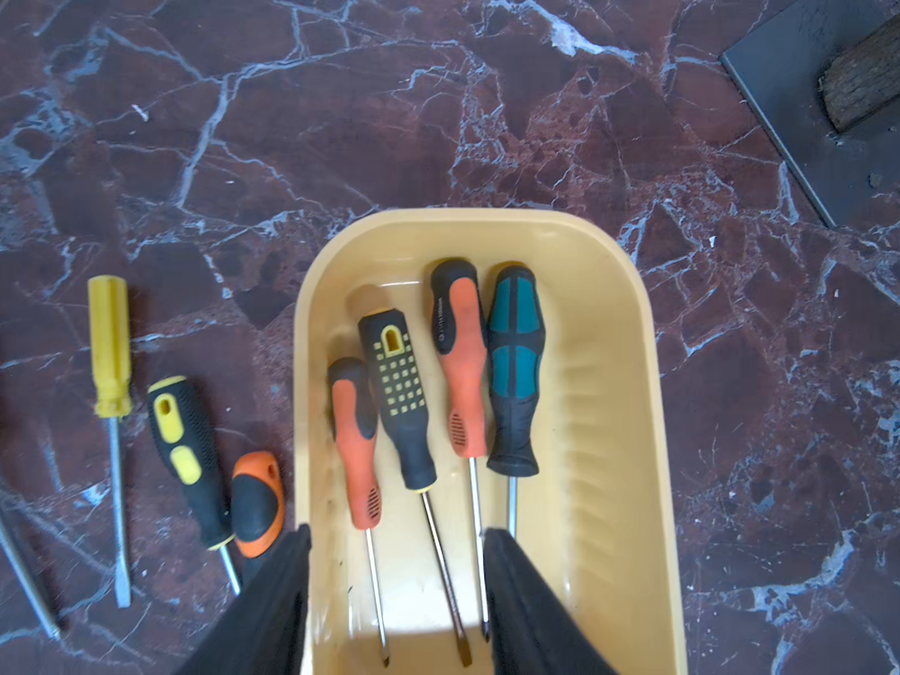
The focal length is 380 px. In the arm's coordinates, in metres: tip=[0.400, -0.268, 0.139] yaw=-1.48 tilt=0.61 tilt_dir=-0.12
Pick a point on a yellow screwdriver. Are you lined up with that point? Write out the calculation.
Yellow screwdriver: at (110, 333)
Spot straight below the gripper: (366, 466)
Offset right in the image: about -0.131 m
Offset up in the image: about 0.065 m
Image right, in the arm's axes = (cos(yaw), sin(yaw)) = (cos(-1.48), sin(-1.48)) = (0.091, -0.996)
Image up, in the arm's axes = (-sin(yaw), cos(yaw)) = (0.996, 0.091)
Move = offset right * image right + offset up * image up = -0.131 * (0.091, -0.996) + 0.065 * (0.996, 0.091) = (0.053, 0.136) m
New position = tip + move = (0.400, -0.268) + (0.053, 0.136) = (0.453, -0.132) m
Distance to move = sqrt(0.053^2 + 0.136^2) = 0.146 m
Lined up (within 0.02 m)? 0.146 >= 0.02, so no
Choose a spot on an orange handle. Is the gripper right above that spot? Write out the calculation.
Orange handle: at (354, 406)
Spot straight below the gripper: (366, 466)
Offset right in the image: about -0.006 m
Offset up in the image: about 0.030 m
Image right, in the arm's axes = (cos(yaw), sin(yaw)) = (cos(-1.48), sin(-1.48)) = (0.091, -0.996)
Image up, in the arm's axes = (-sin(yaw), cos(yaw)) = (0.996, 0.091)
Move = offset right * image right + offset up * image up = -0.006 * (0.091, -0.996) + 0.030 * (0.996, 0.091) = (0.029, 0.009) m
New position = tip + move = (0.400, -0.268) + (0.029, 0.009) = (0.429, -0.259) m
Distance to move = sqrt(0.029^2 + 0.009^2) = 0.030 m
Lined up (within 0.02 m)? 0.030 >= 0.02, so no
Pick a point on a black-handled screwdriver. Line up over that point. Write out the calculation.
Black-handled screwdriver: at (181, 427)
Spot straight below the gripper: (366, 466)
Offset right in the image: about -0.092 m
Offset up in the image: about 0.020 m
Image right, in the arm's axes = (cos(yaw), sin(yaw)) = (cos(-1.48), sin(-1.48)) = (0.091, -0.996)
Image up, in the arm's axes = (-sin(yaw), cos(yaw)) = (0.996, 0.091)
Move = offset right * image right + offset up * image up = -0.092 * (0.091, -0.996) + 0.020 * (0.996, 0.091) = (0.012, 0.093) m
New position = tip + move = (0.400, -0.268) + (0.012, 0.093) = (0.412, -0.175) m
Distance to move = sqrt(0.012^2 + 0.093^2) = 0.094 m
Lined up to begin with (within 0.02 m)? 0.094 >= 0.02, so no
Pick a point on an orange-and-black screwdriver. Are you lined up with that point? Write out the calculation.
Orange-and-black screwdriver: at (256, 474)
Spot straight below the gripper: (366, 466)
Offset right in the image: about -0.054 m
Offset up in the image: about -0.002 m
Image right, in the arm's axes = (cos(yaw), sin(yaw)) = (cos(-1.48), sin(-1.48)) = (0.091, -0.996)
Image up, in the arm's axes = (-sin(yaw), cos(yaw)) = (0.996, 0.091)
Move = offset right * image right + offset up * image up = -0.054 * (0.091, -0.996) + (-0.002) * (0.996, 0.091) = (-0.007, 0.054) m
New position = tip + move = (0.400, -0.268) + (-0.007, 0.054) = (0.393, -0.214) m
Distance to move = sqrt((-0.007)^2 + 0.054^2) = 0.054 m
Lined up (within 0.02 m)? 0.054 >= 0.02, so no
